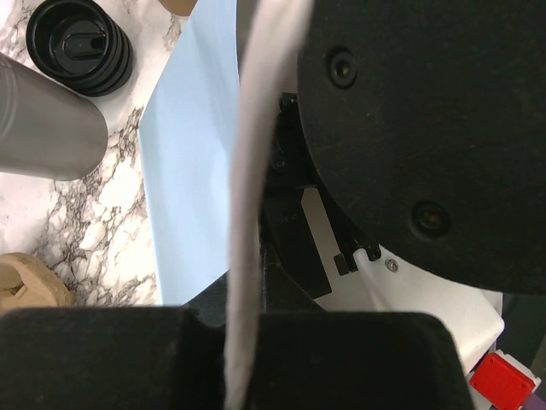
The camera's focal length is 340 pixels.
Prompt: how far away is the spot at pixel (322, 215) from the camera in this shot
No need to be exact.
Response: About 15 cm.

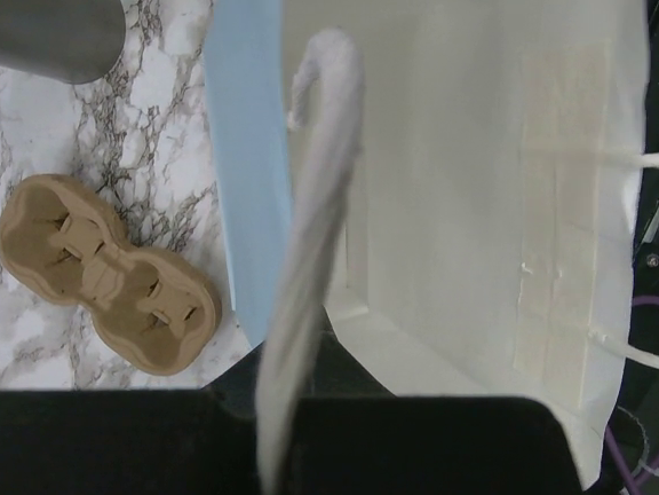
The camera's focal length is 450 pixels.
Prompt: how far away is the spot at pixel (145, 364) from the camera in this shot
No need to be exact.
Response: About 40 cm.

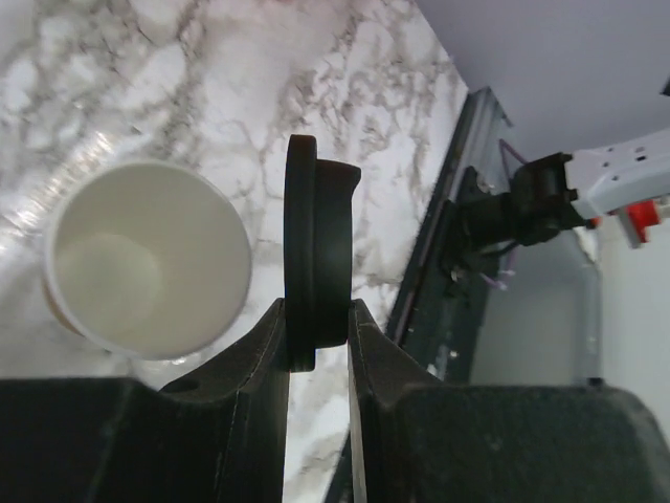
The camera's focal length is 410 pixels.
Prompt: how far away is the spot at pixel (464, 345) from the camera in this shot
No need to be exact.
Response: About 50 cm.

